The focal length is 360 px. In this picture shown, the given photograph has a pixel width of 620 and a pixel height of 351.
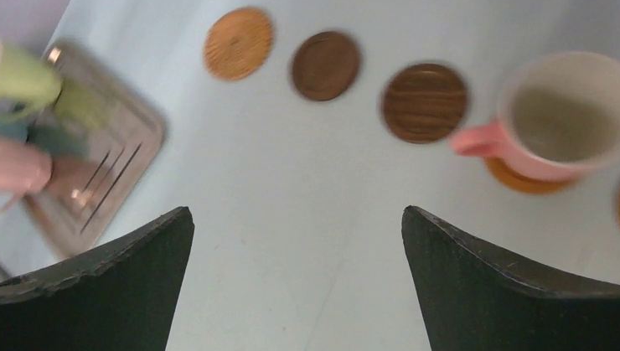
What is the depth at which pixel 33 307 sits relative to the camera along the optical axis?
60mm

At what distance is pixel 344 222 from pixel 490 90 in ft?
0.66

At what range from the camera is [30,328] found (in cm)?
6.0

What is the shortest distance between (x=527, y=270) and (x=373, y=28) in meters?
0.40

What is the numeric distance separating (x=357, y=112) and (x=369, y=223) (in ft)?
0.41

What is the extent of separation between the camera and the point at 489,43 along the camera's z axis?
0.38 m

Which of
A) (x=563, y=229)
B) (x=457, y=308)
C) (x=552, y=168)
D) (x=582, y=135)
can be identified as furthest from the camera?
(x=563, y=229)

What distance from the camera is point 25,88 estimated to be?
1.790 ft

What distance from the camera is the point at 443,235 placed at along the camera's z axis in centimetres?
10.9

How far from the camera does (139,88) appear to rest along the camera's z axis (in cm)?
53.9

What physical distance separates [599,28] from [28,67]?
744 mm

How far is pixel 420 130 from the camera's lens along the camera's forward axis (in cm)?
37.9

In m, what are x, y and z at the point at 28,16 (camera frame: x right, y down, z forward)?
(-0.526, -0.298, 0.647)

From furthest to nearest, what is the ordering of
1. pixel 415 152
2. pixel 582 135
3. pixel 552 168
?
pixel 415 152 > pixel 582 135 > pixel 552 168

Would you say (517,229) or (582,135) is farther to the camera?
(517,229)

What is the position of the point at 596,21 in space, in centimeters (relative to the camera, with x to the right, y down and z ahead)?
(27.4, -14.7, 34.9)

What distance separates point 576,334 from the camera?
0.06 metres

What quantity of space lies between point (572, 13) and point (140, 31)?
1.882ft

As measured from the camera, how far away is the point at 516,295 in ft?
0.24

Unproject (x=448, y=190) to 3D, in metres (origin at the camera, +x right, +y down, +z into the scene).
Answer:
(0.138, 0.015, 0.364)

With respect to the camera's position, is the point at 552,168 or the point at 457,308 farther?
the point at 552,168

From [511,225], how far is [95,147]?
56.7 cm

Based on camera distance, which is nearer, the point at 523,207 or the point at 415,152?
the point at 523,207
